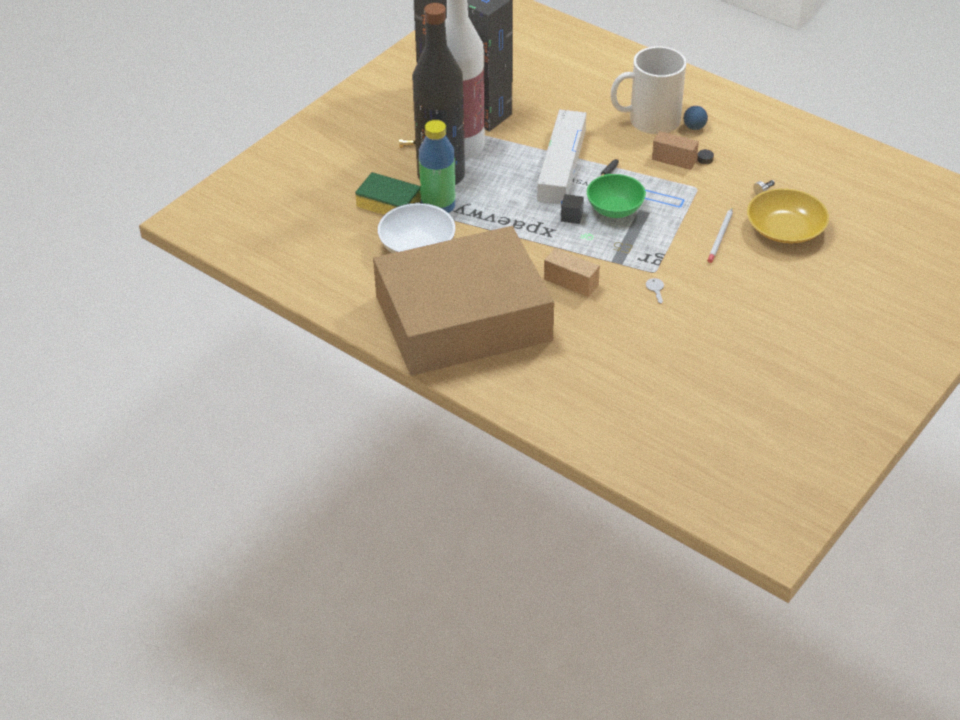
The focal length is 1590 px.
So how far is the pen at (720,236) from the box at (571,272)? Tell me briefly.
0.25 metres or so.
Find the real distance, not the image one, between the bottle at (439,89) and the bowl at (415,227). Tell me briefly.
approx 0.21 metres
Find the real distance, not the image one, between point (508,10) and point (555,430). Tell me briefly.
Roughly 0.73 metres in a straight line.
How far away does the bottle at (439,89) sit from the point where this was shot? Tell me briefly.
Maybe 2.35 metres.
What depth does the camera see point (466,357) at? Tell me briefly.
That's 2.20 metres.
Please compute the straight-line distance between point (822,642) and point (712,342). Tell me briefly.
Approximately 0.97 metres.
Estimate the camera's range to the pen at (720,236). Tell me briefly.
Looks like 2.38 metres.
What's the depth of the bowl at (415,227) in this frame? Tell me briefly.
Roughly 2.41 metres from the viewpoint.
